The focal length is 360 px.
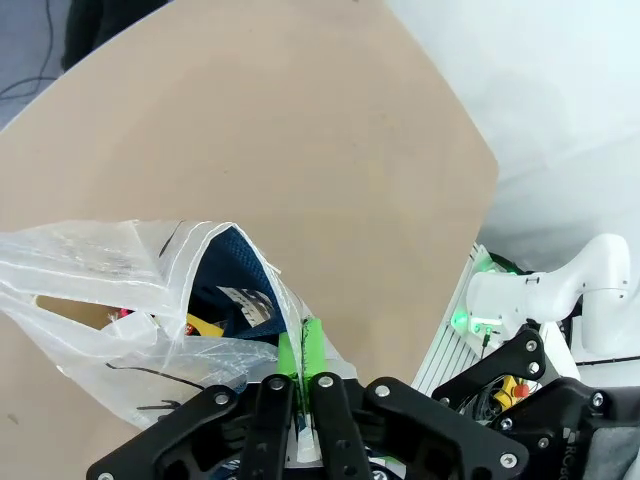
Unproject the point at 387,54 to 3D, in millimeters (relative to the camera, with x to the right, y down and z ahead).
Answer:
(110, -309, 525)

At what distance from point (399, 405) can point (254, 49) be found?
1.378ft

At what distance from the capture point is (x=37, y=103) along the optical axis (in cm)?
25.4

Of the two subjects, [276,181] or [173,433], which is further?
[276,181]

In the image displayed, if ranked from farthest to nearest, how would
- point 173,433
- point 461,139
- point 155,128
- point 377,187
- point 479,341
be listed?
point 479,341, point 461,139, point 377,187, point 155,128, point 173,433

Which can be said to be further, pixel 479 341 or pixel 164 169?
pixel 479 341

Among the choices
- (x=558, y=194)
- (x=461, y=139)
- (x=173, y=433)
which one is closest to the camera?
(x=173, y=433)

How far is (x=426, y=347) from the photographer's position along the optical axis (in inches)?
20.08

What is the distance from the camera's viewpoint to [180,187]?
1.095ft

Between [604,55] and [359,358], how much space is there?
0.993 meters

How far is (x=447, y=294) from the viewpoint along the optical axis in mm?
550

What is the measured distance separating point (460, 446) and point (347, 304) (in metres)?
0.359

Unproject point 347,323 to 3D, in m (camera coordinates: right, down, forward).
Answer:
(0.034, 0.095, 0.433)

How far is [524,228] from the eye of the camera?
1.355 metres

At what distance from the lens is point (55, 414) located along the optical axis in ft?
0.807

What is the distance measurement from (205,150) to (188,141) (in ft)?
0.066

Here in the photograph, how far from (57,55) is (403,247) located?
129.0cm

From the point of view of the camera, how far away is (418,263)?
1.686 feet

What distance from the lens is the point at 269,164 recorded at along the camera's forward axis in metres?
0.391

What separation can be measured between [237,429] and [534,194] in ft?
4.581

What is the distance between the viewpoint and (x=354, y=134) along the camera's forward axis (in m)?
0.466

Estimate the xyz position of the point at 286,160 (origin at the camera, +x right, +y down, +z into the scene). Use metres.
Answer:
(-0.038, -0.096, 0.404)
